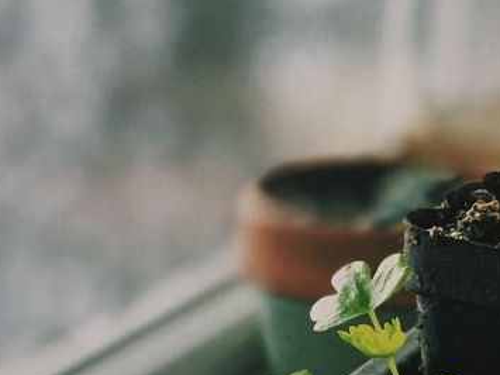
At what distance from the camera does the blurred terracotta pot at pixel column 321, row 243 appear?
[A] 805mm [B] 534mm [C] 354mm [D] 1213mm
[B] 534mm
